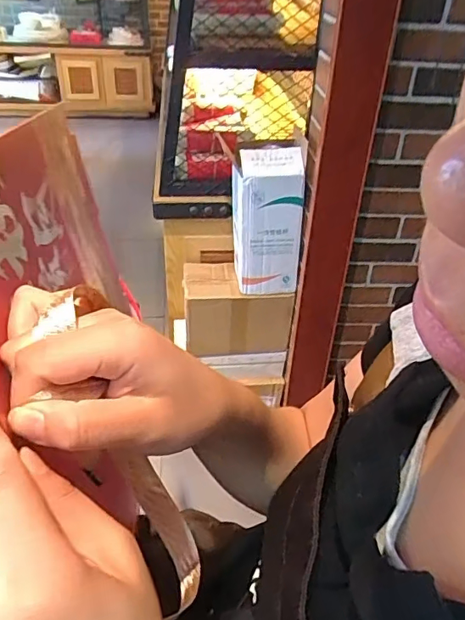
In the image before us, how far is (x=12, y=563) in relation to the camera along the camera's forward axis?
174 mm

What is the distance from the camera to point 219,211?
47.53 inches

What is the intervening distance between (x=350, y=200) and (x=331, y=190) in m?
0.06

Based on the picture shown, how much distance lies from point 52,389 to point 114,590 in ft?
0.29

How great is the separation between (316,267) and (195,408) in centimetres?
92.5

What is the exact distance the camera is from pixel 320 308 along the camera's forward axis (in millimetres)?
1225

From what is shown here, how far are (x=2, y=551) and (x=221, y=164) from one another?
3.535 feet

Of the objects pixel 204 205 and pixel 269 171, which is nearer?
pixel 269 171

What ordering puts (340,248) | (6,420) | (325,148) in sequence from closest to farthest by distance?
1. (6,420)
2. (325,148)
3. (340,248)

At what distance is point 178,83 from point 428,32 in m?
0.49

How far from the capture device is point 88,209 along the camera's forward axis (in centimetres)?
52.1

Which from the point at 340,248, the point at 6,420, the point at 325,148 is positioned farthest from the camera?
the point at 340,248

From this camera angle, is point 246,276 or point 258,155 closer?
point 258,155

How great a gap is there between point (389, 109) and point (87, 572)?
96.9 centimetres

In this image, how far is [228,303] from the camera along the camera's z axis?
1.17 meters

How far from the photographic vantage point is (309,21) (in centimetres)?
102.7

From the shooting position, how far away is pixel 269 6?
103.5 centimetres

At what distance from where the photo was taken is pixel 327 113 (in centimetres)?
91.5

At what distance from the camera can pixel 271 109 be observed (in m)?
1.10

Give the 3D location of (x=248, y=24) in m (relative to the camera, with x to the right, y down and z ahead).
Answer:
(0.033, -0.598, 1.040)

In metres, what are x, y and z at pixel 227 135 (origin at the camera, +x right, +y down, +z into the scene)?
(-0.011, -0.402, 1.145)

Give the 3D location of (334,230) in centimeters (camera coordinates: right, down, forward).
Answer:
(22.4, -17.4, 109.1)

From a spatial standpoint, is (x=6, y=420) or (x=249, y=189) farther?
(x=249, y=189)
